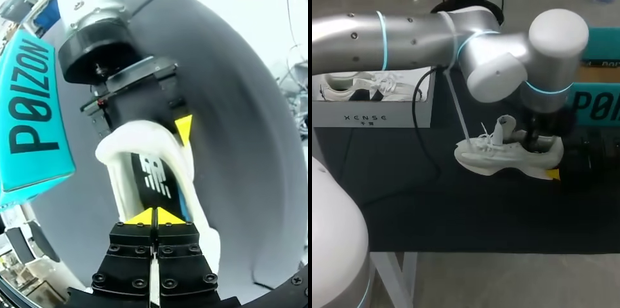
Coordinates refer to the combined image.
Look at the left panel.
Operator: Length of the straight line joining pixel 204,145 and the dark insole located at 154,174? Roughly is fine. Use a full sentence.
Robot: Measured in 3D, the distance from pixel 204,145 to the dark insole located at 154,174 is 0.08 m.
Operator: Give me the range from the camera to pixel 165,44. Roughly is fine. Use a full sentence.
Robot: The z-distance from the camera to pixel 165,44 is 0.19 m.
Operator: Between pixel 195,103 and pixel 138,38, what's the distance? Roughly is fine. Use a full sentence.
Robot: The distance from pixel 195,103 to pixel 138,38 is 0.17 m.
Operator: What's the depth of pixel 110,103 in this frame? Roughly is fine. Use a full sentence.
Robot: The camera sees pixel 110,103 at a depth of 0.22 m.
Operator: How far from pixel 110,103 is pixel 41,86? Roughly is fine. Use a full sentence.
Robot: The direct distance between pixel 41,86 and pixel 110,103 works out to 0.18 m.
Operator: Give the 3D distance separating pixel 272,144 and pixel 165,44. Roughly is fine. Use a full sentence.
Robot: Measured point to point, pixel 272,144 and pixel 165,44 are 0.24 m apart.
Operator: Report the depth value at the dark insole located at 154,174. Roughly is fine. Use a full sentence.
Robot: Measured from the camera, the dark insole located at 154,174 is 0.17 m away.
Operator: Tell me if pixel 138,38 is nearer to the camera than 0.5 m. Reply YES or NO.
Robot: YES
